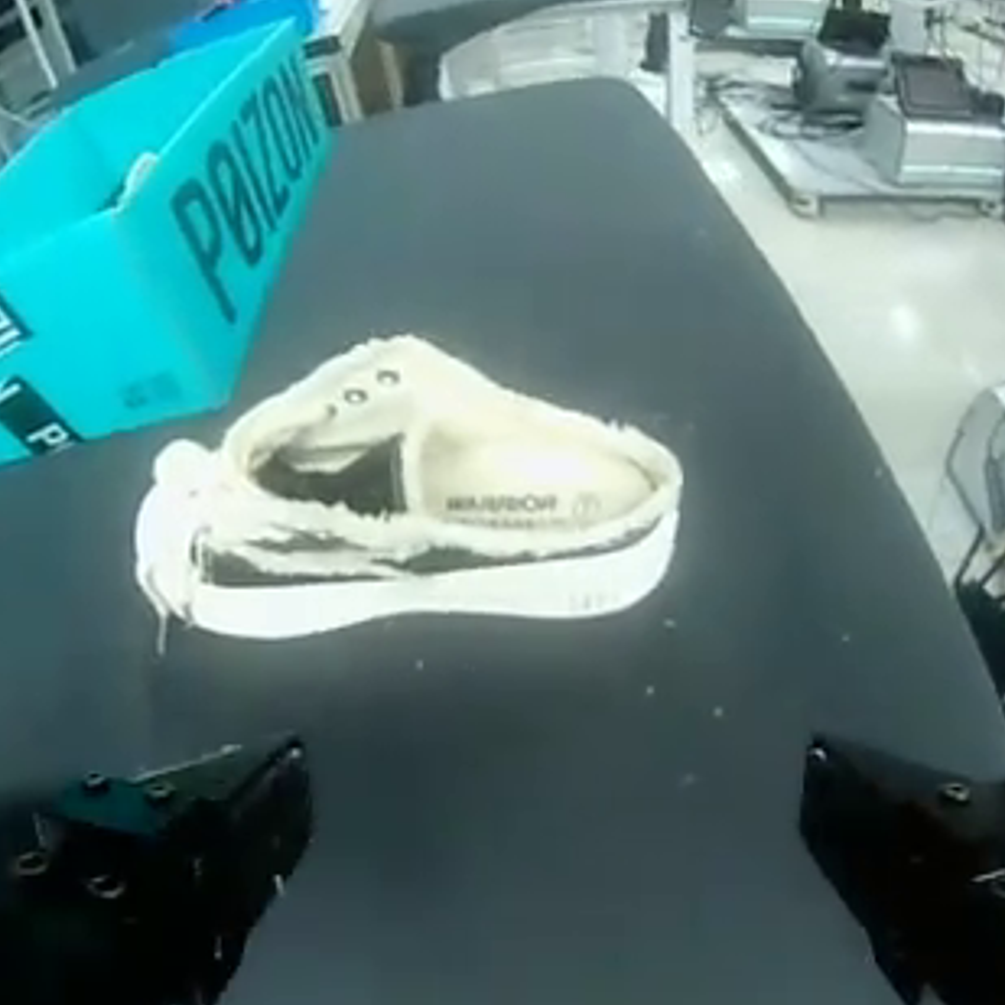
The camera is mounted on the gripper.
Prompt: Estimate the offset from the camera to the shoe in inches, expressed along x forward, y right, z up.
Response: (9.2, -1.7, -0.3)

